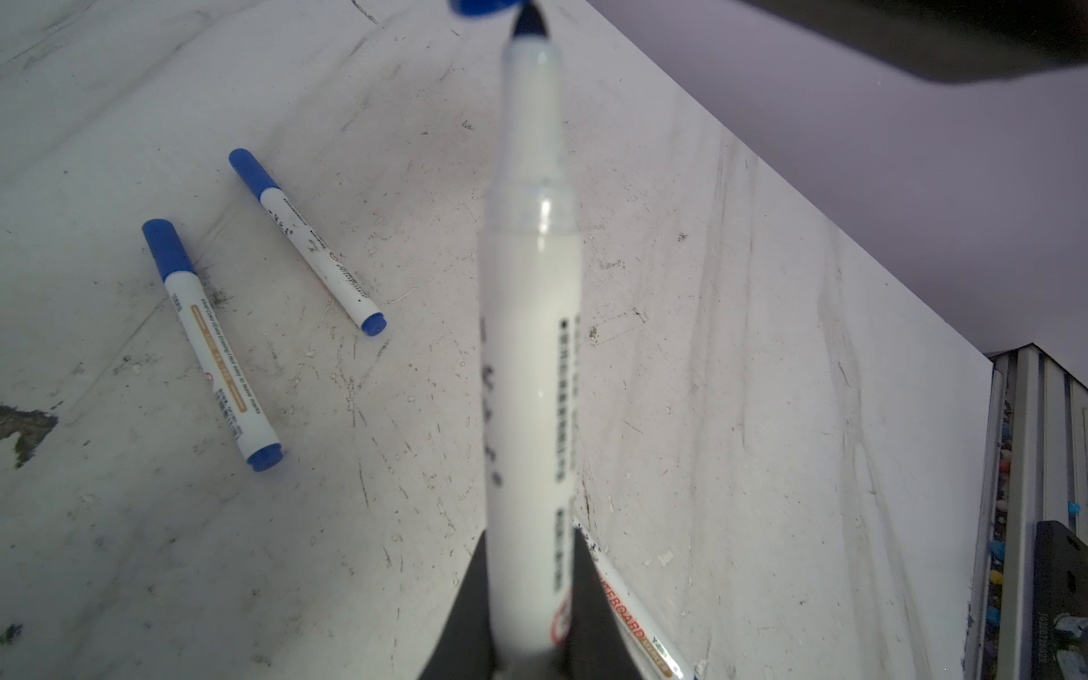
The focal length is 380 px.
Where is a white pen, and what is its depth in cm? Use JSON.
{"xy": [530, 239], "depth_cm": 4.5}
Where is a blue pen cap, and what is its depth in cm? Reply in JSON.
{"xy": [168, 251], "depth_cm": 19.6}
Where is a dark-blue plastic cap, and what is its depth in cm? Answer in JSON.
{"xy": [266, 457], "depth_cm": 17.3}
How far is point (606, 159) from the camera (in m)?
0.350
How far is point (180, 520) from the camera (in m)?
0.163
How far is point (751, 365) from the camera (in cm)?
29.2
